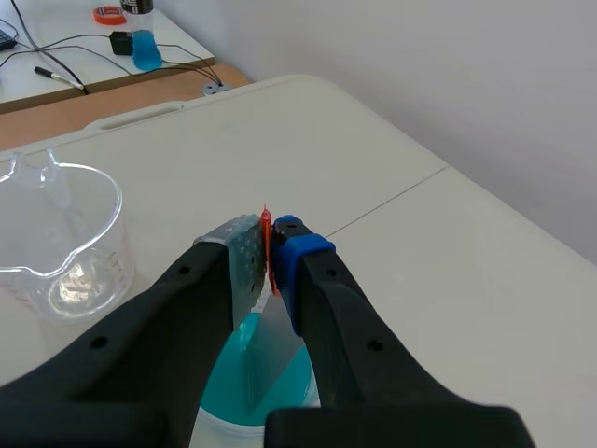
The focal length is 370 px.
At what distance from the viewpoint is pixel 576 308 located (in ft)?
1.099

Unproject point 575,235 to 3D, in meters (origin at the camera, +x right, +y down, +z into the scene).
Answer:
(0.372, 0.019, 0.494)

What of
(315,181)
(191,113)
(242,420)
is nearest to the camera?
(242,420)

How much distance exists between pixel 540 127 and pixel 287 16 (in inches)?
20.60

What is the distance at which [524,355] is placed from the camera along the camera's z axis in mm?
299

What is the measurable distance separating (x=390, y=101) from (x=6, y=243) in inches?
22.68

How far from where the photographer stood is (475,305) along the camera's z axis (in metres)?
0.325

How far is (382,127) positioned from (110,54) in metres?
0.792

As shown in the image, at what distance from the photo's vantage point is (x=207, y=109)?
1.529ft

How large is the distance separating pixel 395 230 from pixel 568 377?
0.188 metres

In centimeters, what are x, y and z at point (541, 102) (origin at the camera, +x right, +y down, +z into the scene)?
(30.3, -15.2, 45.9)

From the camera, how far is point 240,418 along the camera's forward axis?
22.3cm

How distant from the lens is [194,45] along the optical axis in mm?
1009

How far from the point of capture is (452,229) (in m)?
0.384

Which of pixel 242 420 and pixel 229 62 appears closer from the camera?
pixel 242 420

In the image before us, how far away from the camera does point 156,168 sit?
0.388 m

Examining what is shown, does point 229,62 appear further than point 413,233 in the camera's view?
Yes

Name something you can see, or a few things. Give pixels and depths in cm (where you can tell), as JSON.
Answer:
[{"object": "thin orange handle", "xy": [266, 232], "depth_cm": 12.5}, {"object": "plate", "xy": [277, 343]}, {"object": "blue solution", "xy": [230, 376]}]
